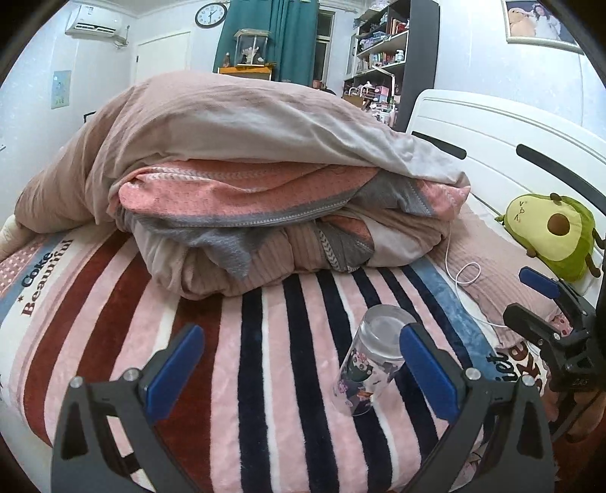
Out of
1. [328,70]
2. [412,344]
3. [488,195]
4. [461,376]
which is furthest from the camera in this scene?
[328,70]

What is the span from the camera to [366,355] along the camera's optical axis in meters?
0.19

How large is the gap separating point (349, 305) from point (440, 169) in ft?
1.26

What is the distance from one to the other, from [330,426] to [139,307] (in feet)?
1.11

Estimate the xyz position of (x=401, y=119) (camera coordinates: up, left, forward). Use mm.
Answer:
(928, -681, 1283)

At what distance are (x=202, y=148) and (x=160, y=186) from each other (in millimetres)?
88

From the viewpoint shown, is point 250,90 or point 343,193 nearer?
point 250,90

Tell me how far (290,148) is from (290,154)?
1.1 centimetres

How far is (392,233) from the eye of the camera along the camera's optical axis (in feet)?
1.46

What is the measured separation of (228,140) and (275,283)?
25.0 cm

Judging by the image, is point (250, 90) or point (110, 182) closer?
point (250, 90)

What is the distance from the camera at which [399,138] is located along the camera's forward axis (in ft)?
1.33

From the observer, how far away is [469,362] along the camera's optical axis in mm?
284

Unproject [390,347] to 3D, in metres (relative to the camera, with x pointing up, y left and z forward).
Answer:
(-0.081, -0.078, 0.181)

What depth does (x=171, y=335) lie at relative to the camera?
28.6 centimetres

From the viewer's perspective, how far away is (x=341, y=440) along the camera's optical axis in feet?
0.66

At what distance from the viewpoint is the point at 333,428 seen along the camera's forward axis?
215mm

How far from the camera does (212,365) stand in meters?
0.27

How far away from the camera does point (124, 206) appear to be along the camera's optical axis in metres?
0.26

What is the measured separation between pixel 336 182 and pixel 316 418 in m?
0.36

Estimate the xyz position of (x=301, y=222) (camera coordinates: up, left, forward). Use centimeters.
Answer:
(5.7, 0.0, 40.4)

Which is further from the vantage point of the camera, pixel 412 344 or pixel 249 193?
pixel 249 193

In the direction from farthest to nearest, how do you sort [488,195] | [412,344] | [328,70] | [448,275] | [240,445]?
[328,70] > [488,195] > [448,275] > [240,445] > [412,344]
